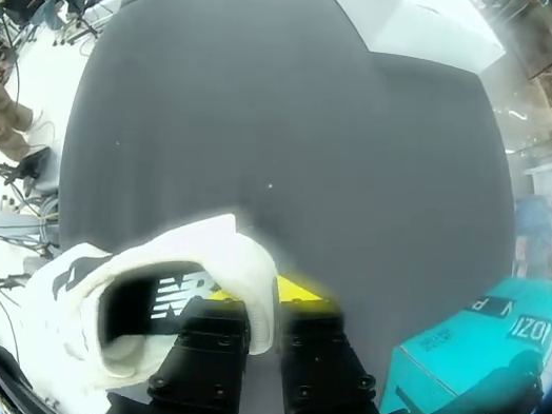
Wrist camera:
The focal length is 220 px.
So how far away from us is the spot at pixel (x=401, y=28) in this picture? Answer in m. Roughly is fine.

~0.16 m.

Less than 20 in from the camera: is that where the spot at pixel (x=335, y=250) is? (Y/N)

Y.

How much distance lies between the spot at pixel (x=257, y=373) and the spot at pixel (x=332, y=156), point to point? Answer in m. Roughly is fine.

~0.23 m.

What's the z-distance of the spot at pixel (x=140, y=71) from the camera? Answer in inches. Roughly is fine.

~8 in.

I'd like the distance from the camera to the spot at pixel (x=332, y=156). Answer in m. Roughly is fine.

~0.20 m.

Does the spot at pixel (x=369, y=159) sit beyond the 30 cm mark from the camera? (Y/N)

N.

